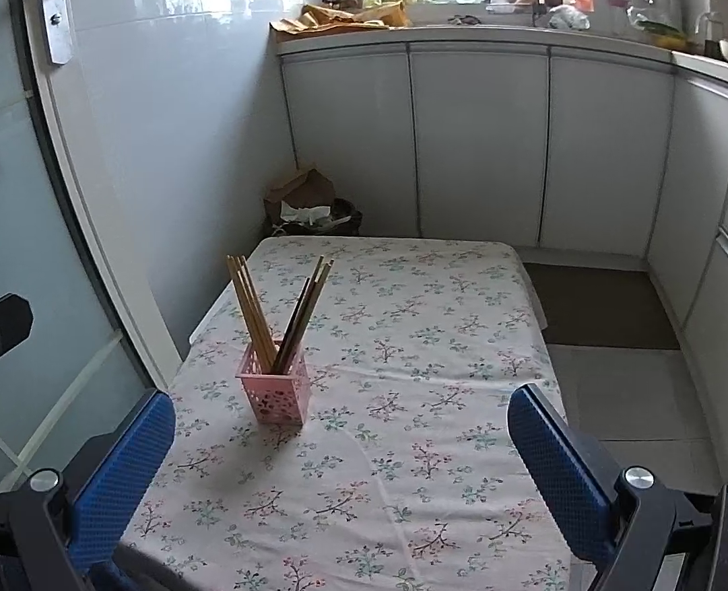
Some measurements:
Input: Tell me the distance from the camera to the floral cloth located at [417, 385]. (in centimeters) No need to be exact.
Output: Around 60 centimetres.
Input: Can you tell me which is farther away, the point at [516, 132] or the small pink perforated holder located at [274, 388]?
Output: The point at [516, 132].
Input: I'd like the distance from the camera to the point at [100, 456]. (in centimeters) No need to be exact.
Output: Around 8 centimetres.
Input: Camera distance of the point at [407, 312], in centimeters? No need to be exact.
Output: Around 73 centimetres.
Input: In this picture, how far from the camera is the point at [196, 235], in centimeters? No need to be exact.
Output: Around 87 centimetres.
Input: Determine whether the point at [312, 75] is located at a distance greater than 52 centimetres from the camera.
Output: Yes.
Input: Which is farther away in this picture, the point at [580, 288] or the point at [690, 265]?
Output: The point at [580, 288].
